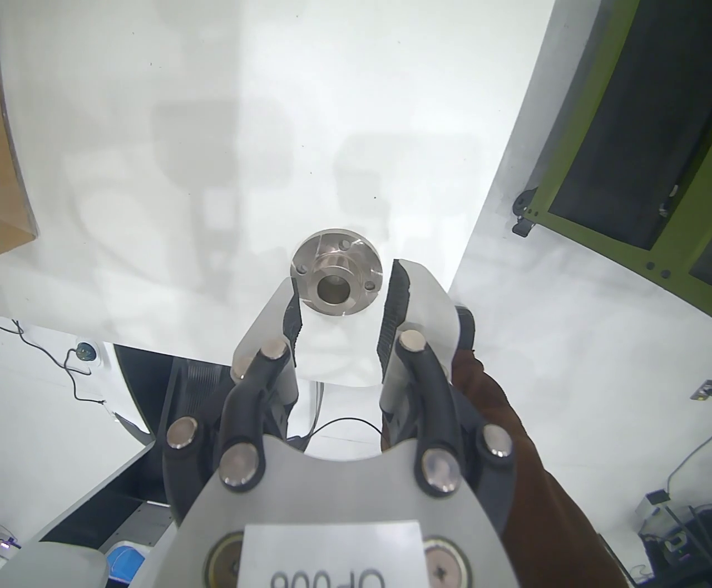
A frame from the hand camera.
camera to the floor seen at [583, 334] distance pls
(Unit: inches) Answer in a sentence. The depth is 35.5 inches.
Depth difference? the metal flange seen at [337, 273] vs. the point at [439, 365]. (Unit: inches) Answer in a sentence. That's about 2.6 inches.
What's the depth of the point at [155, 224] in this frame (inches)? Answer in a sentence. Its depth is about 6.3 inches.
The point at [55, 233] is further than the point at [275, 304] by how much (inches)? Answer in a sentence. Depth difference is 2.2 inches.
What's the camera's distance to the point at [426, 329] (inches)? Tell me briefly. Estimated at 3.8 inches.
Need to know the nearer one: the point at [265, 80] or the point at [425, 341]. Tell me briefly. Closer: the point at [425, 341]
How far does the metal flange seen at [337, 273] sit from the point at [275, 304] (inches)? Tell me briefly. Close to 1.8 inches.
